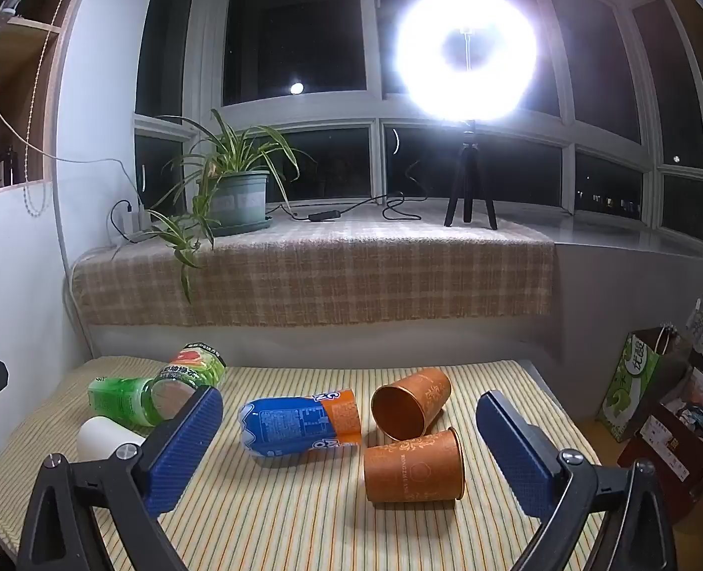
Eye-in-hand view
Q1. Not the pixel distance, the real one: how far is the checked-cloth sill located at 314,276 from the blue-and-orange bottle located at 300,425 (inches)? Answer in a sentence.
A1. I'd say 8.9 in.

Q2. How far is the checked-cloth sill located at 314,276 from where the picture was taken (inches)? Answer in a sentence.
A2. The depth is 17.6 in.

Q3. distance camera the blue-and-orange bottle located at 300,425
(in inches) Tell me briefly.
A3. 11.1 in.

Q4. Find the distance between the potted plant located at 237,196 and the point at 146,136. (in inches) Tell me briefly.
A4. approx 22.5 in

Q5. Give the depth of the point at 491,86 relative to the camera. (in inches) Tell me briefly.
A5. 16.3 in from the camera.

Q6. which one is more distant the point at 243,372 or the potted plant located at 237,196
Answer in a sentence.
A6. The potted plant located at 237,196 is further away.

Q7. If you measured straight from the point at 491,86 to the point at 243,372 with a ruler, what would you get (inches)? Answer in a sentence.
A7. The distance is about 25.1 in.

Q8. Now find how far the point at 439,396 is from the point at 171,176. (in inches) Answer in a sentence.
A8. It comes to 44.6 in.

